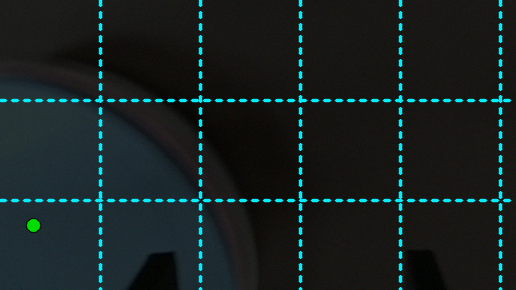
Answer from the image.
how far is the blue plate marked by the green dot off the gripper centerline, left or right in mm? 141 left
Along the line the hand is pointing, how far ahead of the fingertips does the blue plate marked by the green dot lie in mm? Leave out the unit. 139
